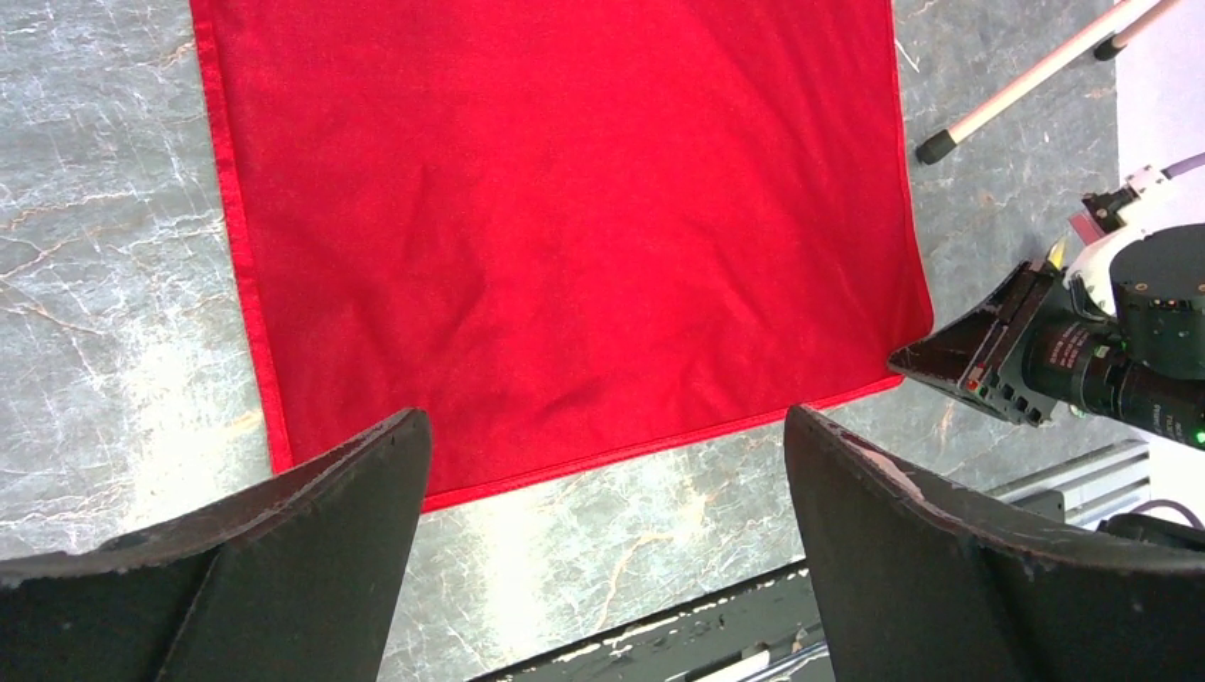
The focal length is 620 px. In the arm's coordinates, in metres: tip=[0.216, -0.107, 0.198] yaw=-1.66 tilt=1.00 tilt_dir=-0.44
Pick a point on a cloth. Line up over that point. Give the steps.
Cloth: pixel (566, 195)
Going straight down, the gripper lands at: (433, 388)
Gap right in the image ≈ 0.074 m
Gap up in the image ≈ 0.109 m
Image right, in the arm's axes = (cos(yaw), sin(yaw)) = (cos(-1.66), sin(-1.66)) = (-0.089, -0.996)
Image up, in the arm's axes = (-sin(yaw), cos(yaw)) = (0.996, -0.089)
Move = gap right × image right + gap up × image up = 0.074 × (-0.089, -0.996) + 0.109 × (0.996, -0.089) = (0.102, -0.083) m
Goal = tip + move = (0.216, -0.107) + (0.102, -0.083) = (0.318, -0.190) m
Distance to move = √(0.102² + (-0.083)²) = 0.132 m
Lined up already (within 0.02 m)? 0.132 ≥ 0.02, so no
